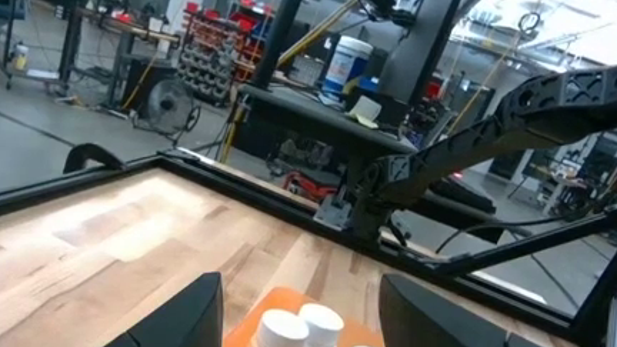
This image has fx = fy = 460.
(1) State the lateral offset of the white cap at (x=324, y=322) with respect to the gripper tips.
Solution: Right: 38mm.
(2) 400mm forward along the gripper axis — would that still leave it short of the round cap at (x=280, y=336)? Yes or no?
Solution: No.
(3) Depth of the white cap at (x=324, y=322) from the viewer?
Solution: 353mm.
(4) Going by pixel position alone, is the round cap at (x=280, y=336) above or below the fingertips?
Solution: Below.
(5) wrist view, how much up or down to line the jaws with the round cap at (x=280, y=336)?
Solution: Down: 133mm.
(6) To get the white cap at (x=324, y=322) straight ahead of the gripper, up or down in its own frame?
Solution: Down.
